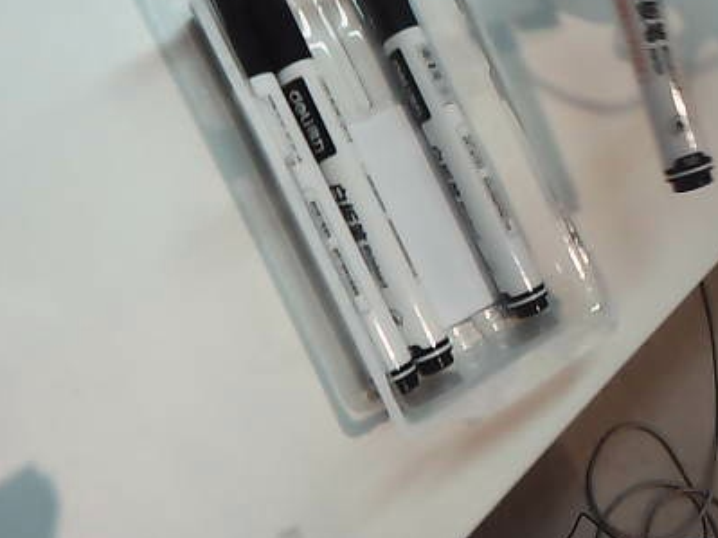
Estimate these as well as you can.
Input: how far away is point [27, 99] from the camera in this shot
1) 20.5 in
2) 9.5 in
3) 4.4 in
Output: 2)
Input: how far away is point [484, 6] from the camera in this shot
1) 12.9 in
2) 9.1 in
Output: 1)
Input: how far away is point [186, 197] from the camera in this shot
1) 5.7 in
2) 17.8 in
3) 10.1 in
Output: 3)
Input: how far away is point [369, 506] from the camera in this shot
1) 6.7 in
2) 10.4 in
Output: 2)
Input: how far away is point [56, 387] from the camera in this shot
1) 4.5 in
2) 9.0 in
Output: 2)
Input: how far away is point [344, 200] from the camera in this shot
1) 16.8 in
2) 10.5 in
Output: 2)
